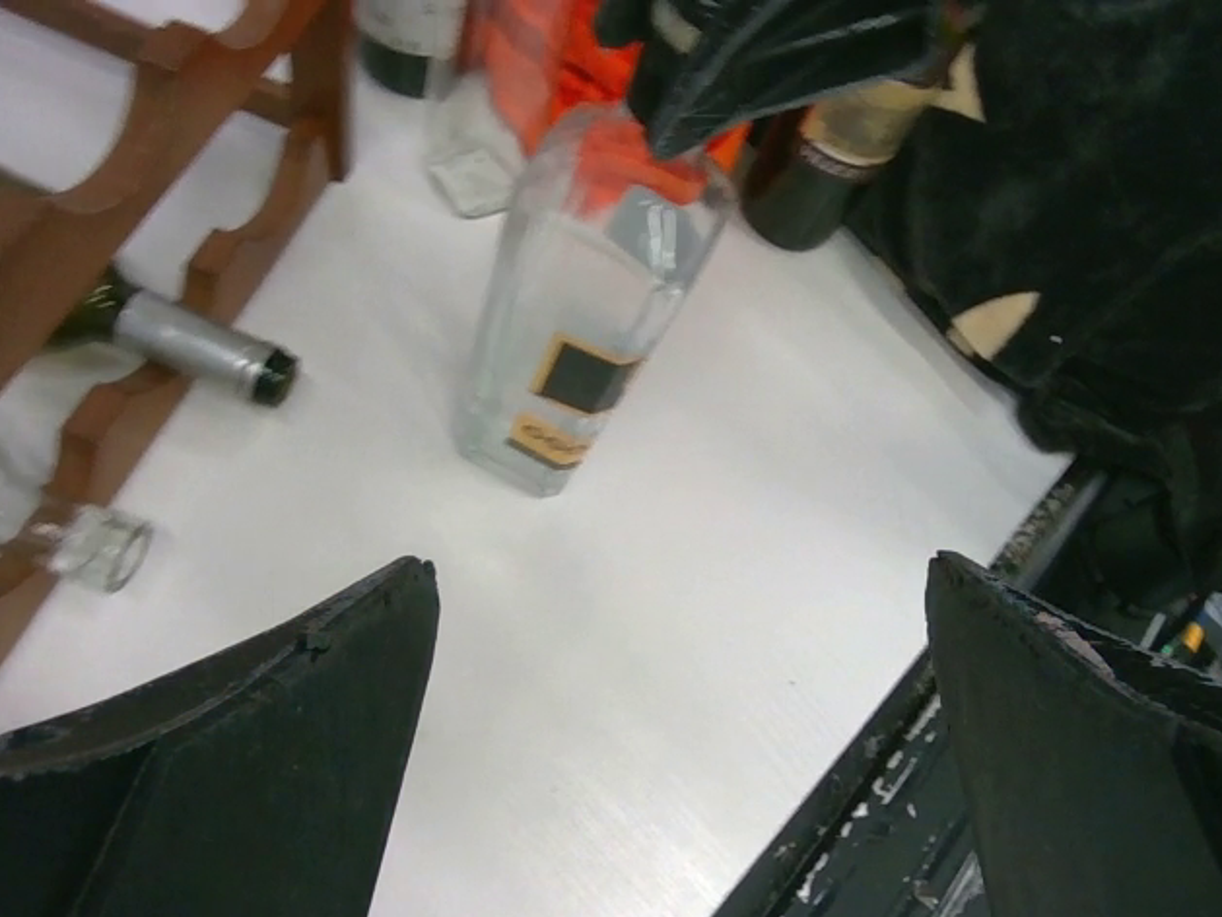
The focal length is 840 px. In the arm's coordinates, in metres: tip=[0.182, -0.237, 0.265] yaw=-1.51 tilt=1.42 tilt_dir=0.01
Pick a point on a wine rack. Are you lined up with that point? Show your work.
Wine rack: pixel (32, 251)
Going straight down, the gripper lands at: (493, 798)
Gap right in the image ≈ -0.171 m
Gap up in the image ≈ 0.126 m
Image right, in the arm's axes = (cos(yaw), sin(yaw)) = (cos(-1.51), sin(-1.51)) = (0.061, -0.998)
Image up, in the arm's axes = (-sin(yaw), cos(yaw)) = (0.998, 0.061)
Move = gap right × image right + gap up × image up = -0.171 × (0.061, -0.998) + 0.126 × (0.998, 0.061) = (0.115, 0.178) m
New position = tip + move = (0.182, -0.237) + (0.115, 0.178) = (0.297, -0.059) m
Distance to move = √(0.115² + 0.178²) = 0.212 m
Lined up (within 0.02 m)? 0.212 ≥ 0.02, so no
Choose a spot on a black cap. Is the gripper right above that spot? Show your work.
Black cap: pixel (278, 373)
Going straight down, the gripper lands at: (493, 798)
Gap right in the image ≈ -0.117 m
Gap up in the image ≈ 0.164 m
Image right, in the arm's axes = (cos(yaw), sin(yaw)) = (cos(-1.51), sin(-1.51)) = (0.061, -0.998)
Image up, in the arm's axes = (-sin(yaw), cos(yaw)) = (0.998, 0.061)
Move = gap right × image right + gap up × image up = -0.117 × (0.061, -0.998) + 0.164 × (0.998, 0.061) = (0.157, 0.127) m
New position = tip + move = (0.182, -0.237) + (0.157, 0.127) = (0.339, -0.110) m
Distance to move = √(0.157² + 0.127²) = 0.202 m
Lined up (within 0.02 m)? 0.202 ≥ 0.02, so no
